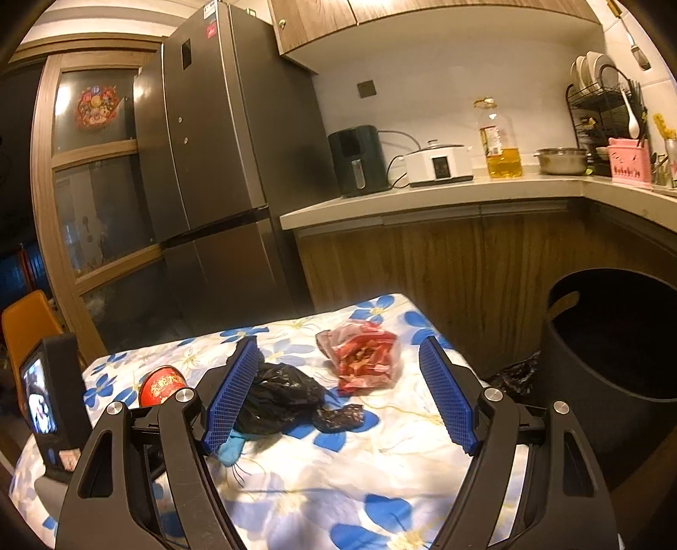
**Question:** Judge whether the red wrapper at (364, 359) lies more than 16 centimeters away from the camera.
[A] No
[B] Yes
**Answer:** [B] Yes

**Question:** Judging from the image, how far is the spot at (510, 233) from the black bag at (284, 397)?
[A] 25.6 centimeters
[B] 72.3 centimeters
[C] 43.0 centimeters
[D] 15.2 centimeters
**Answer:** [B] 72.3 centimeters

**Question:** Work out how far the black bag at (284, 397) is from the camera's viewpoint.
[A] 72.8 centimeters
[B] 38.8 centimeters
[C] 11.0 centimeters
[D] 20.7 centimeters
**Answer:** [D] 20.7 centimeters

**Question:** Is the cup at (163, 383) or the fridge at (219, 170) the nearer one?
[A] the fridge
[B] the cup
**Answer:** [B] the cup

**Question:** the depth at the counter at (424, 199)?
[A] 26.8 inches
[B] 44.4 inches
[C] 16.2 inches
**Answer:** [A] 26.8 inches

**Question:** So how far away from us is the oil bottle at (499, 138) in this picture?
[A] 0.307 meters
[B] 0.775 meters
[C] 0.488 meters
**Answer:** [B] 0.775 meters

